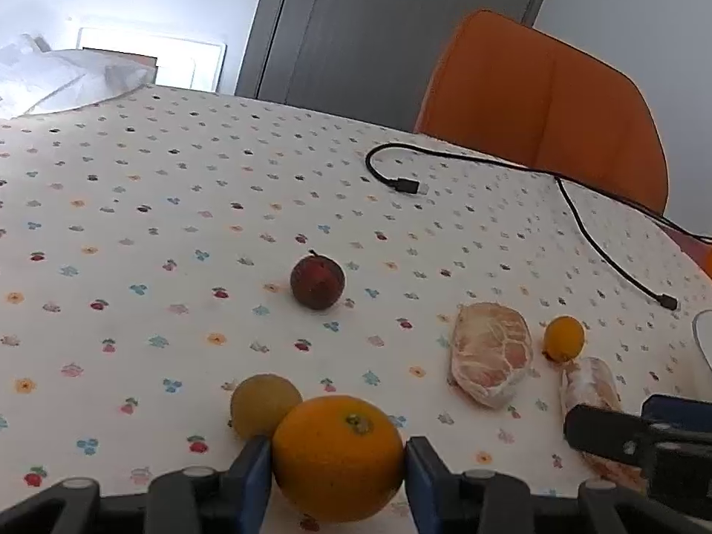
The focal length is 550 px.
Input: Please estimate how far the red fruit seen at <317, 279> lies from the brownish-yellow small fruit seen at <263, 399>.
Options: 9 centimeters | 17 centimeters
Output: 9 centimeters
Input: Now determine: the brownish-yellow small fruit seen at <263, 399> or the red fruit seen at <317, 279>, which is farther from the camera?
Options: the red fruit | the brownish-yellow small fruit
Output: the red fruit
